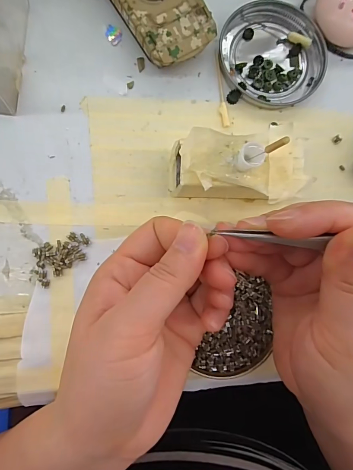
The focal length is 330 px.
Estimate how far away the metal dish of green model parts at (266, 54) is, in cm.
24.0
